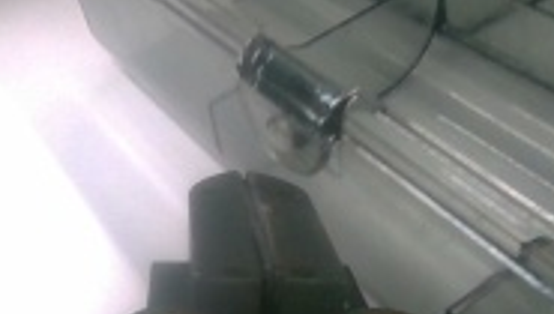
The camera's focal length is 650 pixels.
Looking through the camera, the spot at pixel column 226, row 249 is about 85 mm away.
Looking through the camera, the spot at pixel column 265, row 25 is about 182 mm away.
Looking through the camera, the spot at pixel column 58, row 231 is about 142 mm away.
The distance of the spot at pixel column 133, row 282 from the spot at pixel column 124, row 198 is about 25 mm.
